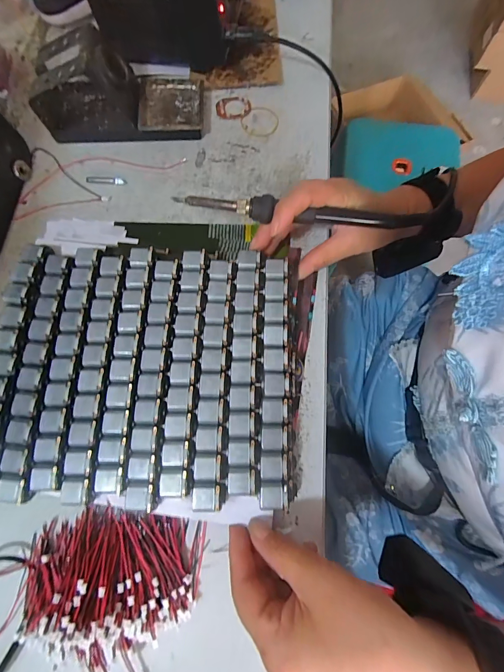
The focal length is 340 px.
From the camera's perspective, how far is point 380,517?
1.278 feet

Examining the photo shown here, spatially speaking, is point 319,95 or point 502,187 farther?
point 319,95

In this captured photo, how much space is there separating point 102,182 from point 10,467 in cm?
27.8

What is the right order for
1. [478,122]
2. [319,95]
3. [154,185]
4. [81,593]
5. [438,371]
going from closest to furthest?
1. [81,593]
2. [438,371]
3. [154,185]
4. [319,95]
5. [478,122]

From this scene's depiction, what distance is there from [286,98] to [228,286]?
10.23 inches

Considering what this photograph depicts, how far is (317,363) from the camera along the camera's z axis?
0.30 m

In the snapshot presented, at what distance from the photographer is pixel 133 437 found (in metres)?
0.25

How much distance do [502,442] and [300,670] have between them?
15.9 centimetres

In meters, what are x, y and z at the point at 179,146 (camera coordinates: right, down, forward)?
(-0.079, -0.206, 0.364)

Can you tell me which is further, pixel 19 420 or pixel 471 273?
pixel 19 420

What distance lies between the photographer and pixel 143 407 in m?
0.26

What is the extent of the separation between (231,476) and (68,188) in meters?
0.33

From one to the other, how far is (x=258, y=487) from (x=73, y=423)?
0.15 metres

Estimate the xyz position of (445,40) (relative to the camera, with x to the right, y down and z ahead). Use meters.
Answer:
(0.766, -1.173, 1.332)

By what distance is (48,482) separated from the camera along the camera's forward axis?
242 mm

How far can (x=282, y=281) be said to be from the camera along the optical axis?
0.28 metres

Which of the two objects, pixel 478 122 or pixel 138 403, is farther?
pixel 478 122

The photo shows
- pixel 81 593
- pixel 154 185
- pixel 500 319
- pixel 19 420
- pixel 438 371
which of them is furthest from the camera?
pixel 154 185

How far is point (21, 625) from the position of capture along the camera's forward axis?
23.6 centimetres

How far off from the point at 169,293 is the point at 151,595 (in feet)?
0.72

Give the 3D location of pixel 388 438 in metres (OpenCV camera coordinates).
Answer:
(0.147, 0.111, 0.369)

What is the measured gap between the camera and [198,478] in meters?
0.24

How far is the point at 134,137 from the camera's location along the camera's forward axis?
36.5 centimetres
